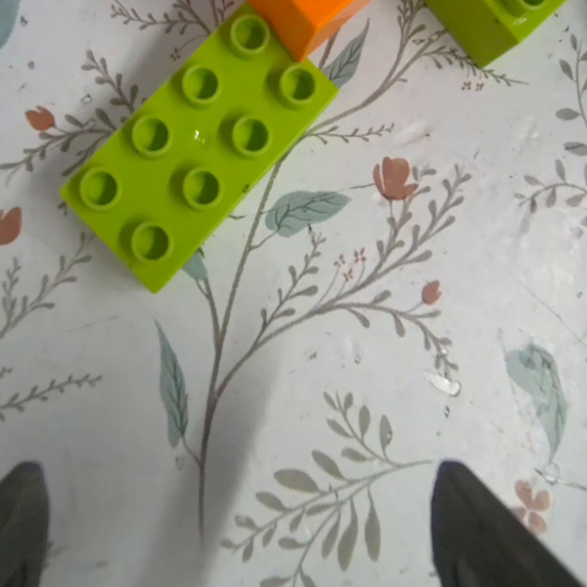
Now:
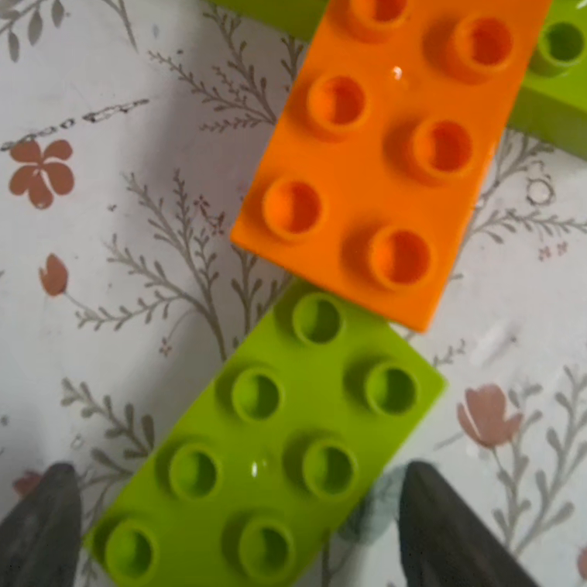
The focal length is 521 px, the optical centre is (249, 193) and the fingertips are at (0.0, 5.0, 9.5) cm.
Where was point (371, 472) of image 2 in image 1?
[282, 142]
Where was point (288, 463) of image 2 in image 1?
[222, 132]
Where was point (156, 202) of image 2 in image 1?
out of view
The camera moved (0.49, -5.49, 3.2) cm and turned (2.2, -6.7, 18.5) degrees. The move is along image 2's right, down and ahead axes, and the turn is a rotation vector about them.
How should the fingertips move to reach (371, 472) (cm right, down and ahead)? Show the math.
Same point in image 1: (282, 142)
Lens distortion: small
With the camera's turn undone = (282, 142) rotated by (-2.2, 6.7, -18.5) degrees = (328, 144)
Parallax in y = 144 - 472 = -328 px
Pixels from centre = 144 - 193 = -49 px
Depth = (focal length * move down - pixels from centre * move ahead) / parallax = (521 * (-5.49) - (-49) * 3.2) / (-328) = (-2860.29 - (-156.8)) / (-328) = -2703.49 / (-328) = 8.2 cm
Right of the camera ≈ 2.0 cm
Down from the camera ≈ 4.1 cm
Offset = (right, down, depth) - fingertips = (2.0, 4.1, 8.2) - (0.0, 5.0, 9.5) = (2.0, -0.9, -1.3) cm
Would closing now pinch that exact spot? maybe
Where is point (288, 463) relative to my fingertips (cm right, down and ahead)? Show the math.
Same point in image 1: (222, 132)
Lens distortion: small
With the camera's turn undone = (222, 132) rotated by (-2.2, 6.7, -18.5) degrees = (267, 154)
Parallax in y = 154 - 463 = -309 px
Pixels from centre = 154 - 193 = -39 px
Depth = (focal length * move down - pixels from centre * move ahead) / parallax = (521 * (-5.49) - (-39) * 3.2) / (-309) = (-2860.29 - (-124.8)) / (-309) = -2735.49 / (-309) = 8.9 cm
Right of the camera ≈ 0.7 cm
Down from the camera ≈ 4.3 cm
Offset = (right, down, depth) - fingertips = (0.7, 4.3, 8.9) - (0.0, 5.0, 9.5) = (0.7, -0.7, -0.6) cm
Would closing now pinch that exact spot? yes
